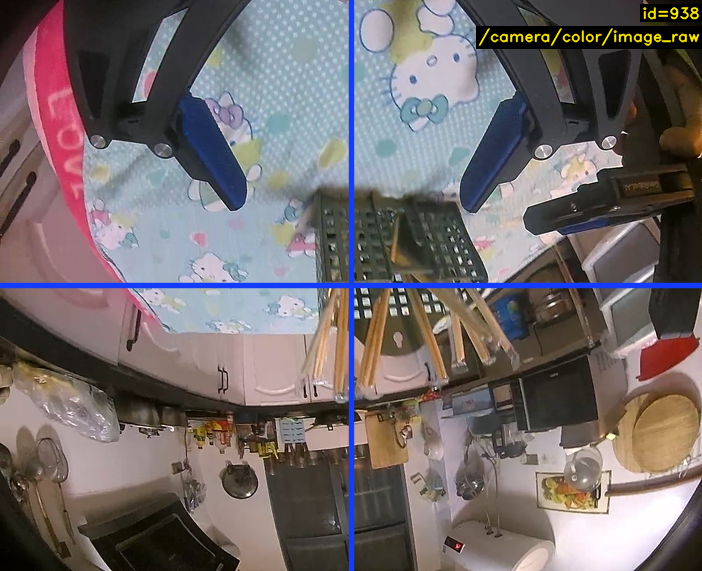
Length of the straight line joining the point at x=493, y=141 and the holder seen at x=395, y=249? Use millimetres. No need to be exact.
201 mm
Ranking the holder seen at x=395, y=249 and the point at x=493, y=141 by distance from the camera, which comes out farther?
the holder seen at x=395, y=249
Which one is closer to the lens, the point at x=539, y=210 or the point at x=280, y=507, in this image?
the point at x=539, y=210
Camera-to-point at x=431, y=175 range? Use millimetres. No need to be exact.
265 mm
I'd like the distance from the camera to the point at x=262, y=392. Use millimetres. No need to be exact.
1461 mm
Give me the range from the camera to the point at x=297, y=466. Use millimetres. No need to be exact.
1744 mm
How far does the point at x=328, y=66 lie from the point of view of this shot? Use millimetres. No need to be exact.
152 mm
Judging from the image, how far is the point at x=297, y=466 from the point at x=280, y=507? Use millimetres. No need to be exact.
436 mm
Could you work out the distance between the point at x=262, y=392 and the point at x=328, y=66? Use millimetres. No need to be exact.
1633 mm
